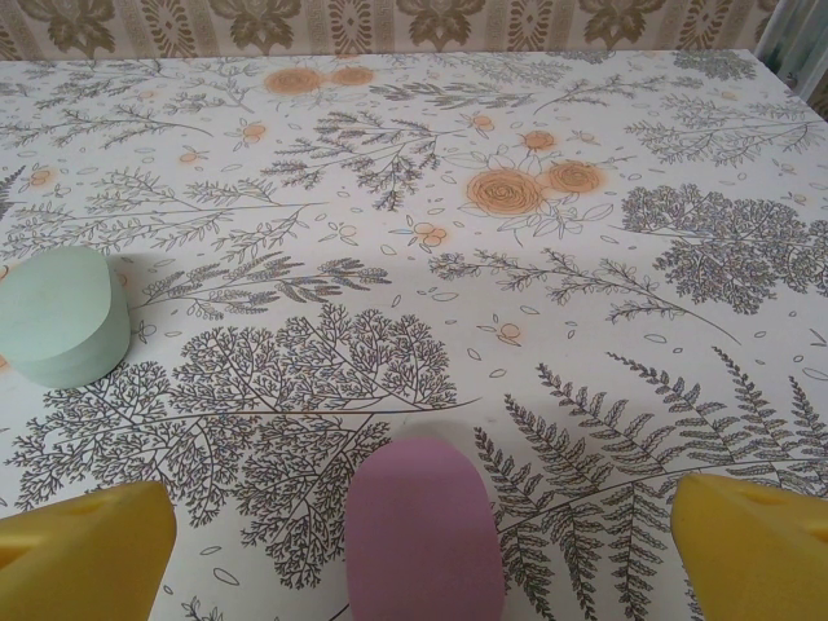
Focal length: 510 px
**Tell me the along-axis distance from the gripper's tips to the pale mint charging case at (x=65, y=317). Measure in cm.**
about 9.3 centimeters

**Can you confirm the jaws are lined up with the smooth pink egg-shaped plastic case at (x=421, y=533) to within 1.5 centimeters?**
no

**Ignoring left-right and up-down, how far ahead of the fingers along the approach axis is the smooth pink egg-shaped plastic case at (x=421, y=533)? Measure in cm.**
about 2.5 centimeters

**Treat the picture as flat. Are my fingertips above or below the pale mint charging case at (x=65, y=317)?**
below

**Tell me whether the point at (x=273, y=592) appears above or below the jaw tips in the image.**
below

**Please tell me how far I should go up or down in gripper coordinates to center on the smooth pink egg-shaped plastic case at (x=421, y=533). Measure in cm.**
down 3.7 centimeters

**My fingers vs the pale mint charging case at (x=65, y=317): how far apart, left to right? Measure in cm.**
left 12.7 centimeters

